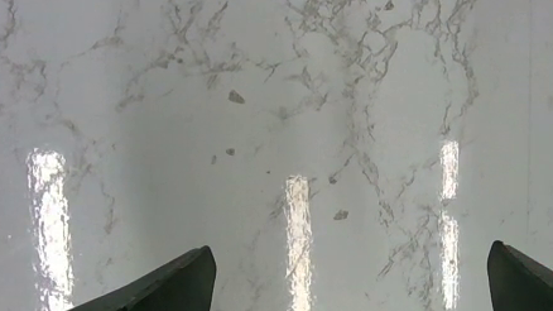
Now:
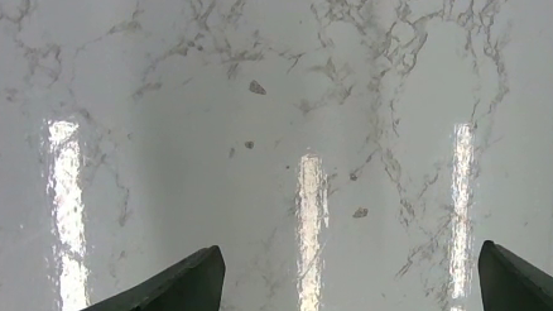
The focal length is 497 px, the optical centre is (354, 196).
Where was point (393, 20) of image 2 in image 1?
[364, 30]
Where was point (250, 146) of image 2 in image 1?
[231, 152]
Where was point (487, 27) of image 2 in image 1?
[455, 34]
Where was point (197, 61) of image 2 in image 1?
[178, 73]
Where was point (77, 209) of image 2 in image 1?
[64, 218]
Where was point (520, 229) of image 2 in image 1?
[497, 227]
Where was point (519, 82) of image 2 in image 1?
[488, 86]
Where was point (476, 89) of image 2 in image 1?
[447, 93]
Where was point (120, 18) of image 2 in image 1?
[102, 34]
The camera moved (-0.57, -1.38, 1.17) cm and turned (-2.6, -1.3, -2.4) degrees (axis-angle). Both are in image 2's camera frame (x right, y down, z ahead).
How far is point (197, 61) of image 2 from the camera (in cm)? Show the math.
Match in image 1: (178, 73)
Lens distortion: small
With the camera's turn undone = (178, 73) rotated by (2.6, 1.3, 2.4) degrees = (194, 43)
Shift in y = 43 - 61 = -18 px
Pixels from centre = 43 - 196 = -153 px
Depth = (focal length * move down - pixels from centre * move ahead) / shift = (497 * (-1.38) - (-153) * 1.17) / (-18) = (-685.86 - (-179.01)) / (-18) = -506.85 / (-18) = 28.2 cm
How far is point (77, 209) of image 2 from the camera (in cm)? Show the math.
Match in image 1: (64, 218)
Lens distortion: small
With the camera's turn undone = (64, 218) rotated by (2.6, 1.3, 2.4) degrees = (79, 184)
Shift in y = 184 - 209 = -25 px
Pixels from centre = 184 - 196 = -12 px
Depth = (focal length * move down - pixels from centre * move ahead) / shift = (497 * (-1.38) - (-12) * 1.17) / (-25) = (-685.86 - (-14.04)) / (-25) = -671.82 / (-25) = 26.9 cm
